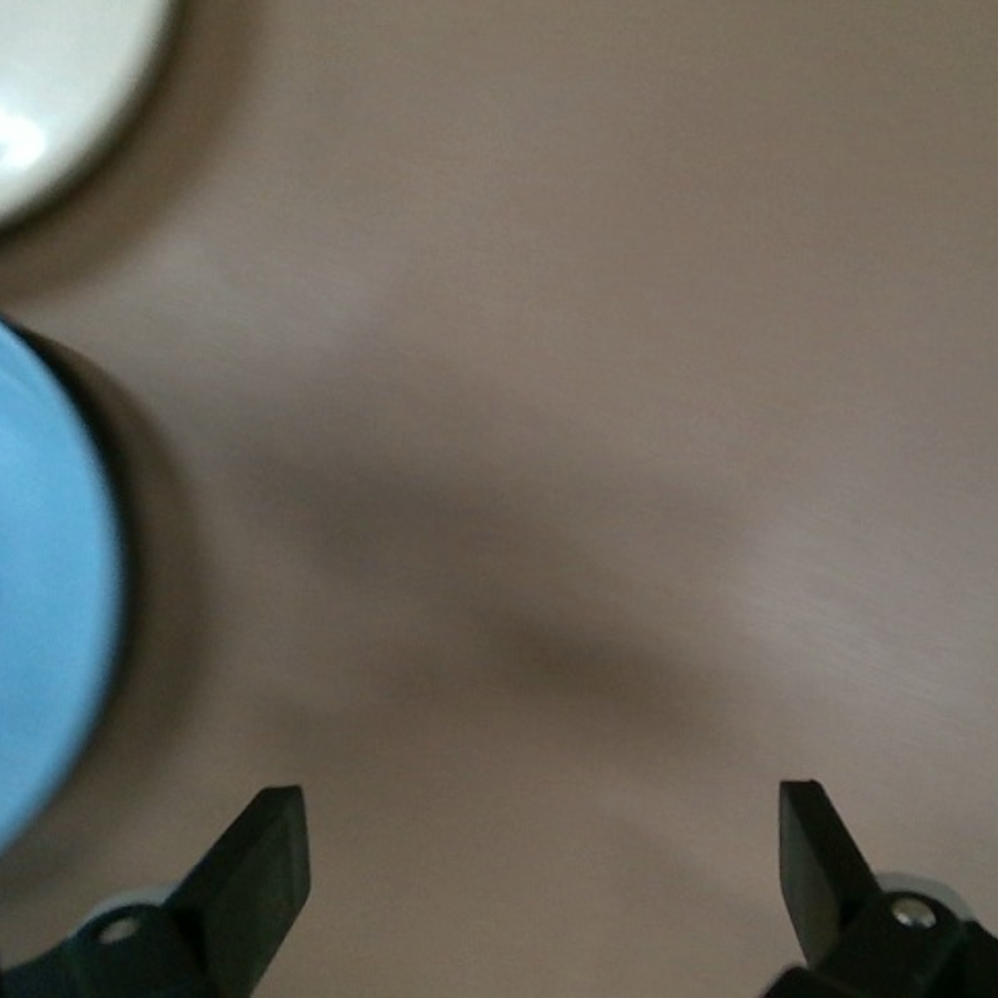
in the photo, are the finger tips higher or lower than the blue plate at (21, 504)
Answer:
The finger tips are lower in the photo.
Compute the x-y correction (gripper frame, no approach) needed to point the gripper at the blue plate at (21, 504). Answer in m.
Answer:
It's 0.172 metres left and 0.048 metres up in the gripper's frame.
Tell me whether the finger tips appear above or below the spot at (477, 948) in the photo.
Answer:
The finger tips appear above the spot at (477, 948) in the photo.
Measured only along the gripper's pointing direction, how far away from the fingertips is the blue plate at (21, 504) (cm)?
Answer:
About 9.8 centimetres, forward only.
